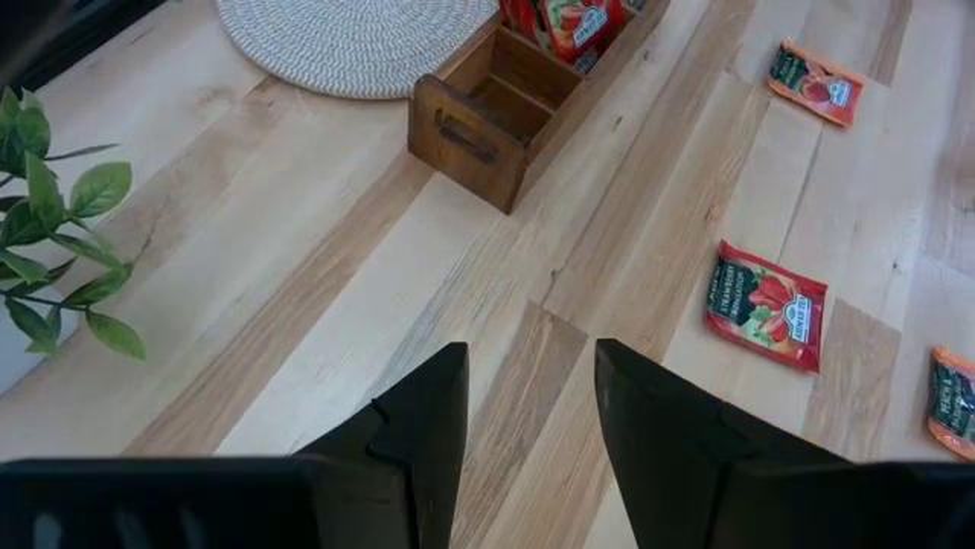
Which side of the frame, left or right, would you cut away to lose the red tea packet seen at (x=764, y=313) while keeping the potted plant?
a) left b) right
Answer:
b)
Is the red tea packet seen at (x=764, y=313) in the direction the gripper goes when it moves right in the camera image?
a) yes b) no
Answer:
a)
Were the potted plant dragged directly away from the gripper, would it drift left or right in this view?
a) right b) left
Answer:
b)
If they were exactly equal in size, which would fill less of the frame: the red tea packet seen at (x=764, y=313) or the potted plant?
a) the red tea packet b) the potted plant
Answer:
a)
